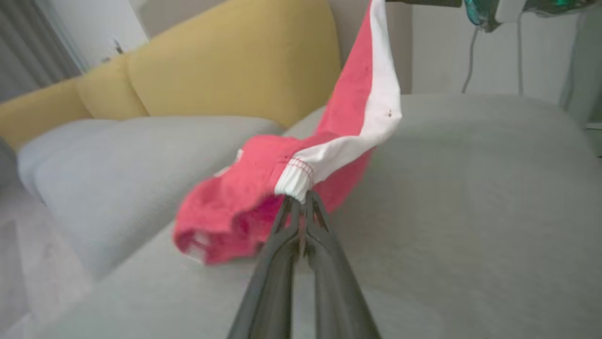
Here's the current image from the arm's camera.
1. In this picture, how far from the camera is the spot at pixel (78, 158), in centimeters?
75.1 centimeters
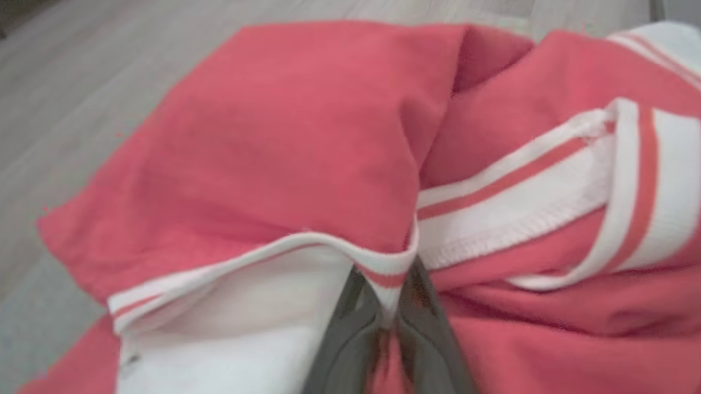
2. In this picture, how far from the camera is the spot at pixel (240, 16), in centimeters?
114.3 centimeters
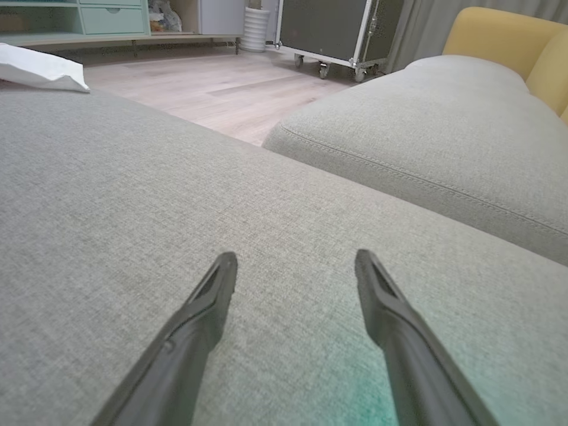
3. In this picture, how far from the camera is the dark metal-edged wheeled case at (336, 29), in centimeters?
224.8 centimeters
